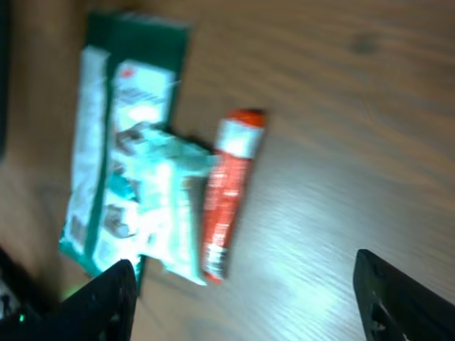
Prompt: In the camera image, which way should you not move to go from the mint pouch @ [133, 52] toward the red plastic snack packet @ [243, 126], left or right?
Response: left

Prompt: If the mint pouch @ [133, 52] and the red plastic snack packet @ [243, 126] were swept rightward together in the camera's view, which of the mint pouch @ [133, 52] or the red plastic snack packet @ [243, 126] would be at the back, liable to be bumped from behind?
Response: the mint pouch

